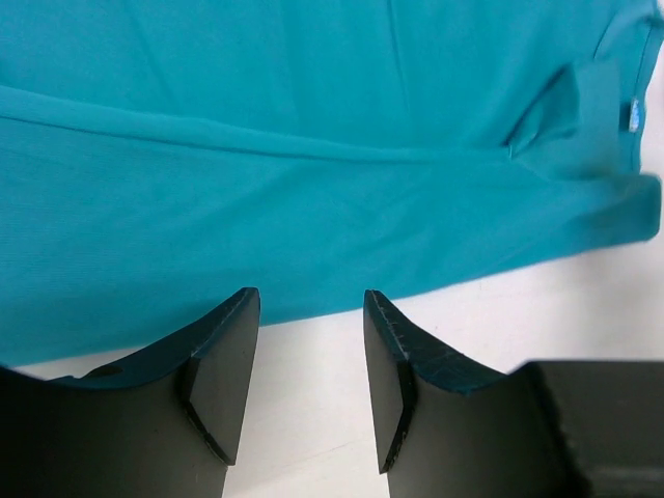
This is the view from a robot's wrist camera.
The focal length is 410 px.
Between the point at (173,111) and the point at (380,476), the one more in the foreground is the point at (173,111).
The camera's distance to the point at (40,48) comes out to 5.7 inches.
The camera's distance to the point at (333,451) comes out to 9.3 inches.
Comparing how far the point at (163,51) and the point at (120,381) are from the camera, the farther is the point at (163,51).
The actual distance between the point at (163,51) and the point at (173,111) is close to 0.9 inches.
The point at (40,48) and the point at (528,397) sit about 7.2 inches from each other.
